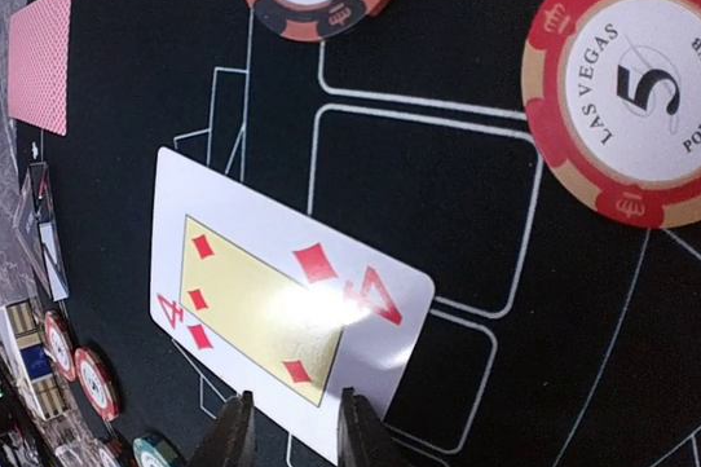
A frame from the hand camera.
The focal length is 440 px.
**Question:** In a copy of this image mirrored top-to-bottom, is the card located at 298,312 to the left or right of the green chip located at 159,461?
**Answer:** right

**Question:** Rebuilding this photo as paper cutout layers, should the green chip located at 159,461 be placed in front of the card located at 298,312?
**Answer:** no

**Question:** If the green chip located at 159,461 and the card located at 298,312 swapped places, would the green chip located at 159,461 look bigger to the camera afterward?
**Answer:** yes

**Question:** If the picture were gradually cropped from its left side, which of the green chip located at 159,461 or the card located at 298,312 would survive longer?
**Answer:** the card

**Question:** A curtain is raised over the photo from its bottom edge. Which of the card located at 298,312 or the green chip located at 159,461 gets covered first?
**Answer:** the green chip

